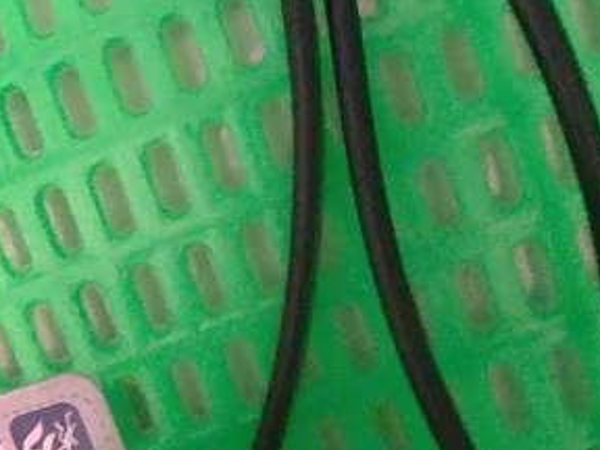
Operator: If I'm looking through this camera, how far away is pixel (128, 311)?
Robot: 9.1cm.
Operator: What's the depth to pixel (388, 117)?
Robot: 8.7cm.
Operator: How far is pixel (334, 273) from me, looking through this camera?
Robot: 8.9cm.
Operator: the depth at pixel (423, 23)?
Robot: 8.6cm.
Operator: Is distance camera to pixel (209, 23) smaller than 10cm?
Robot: Yes.
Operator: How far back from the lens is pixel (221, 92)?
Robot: 8.8cm.
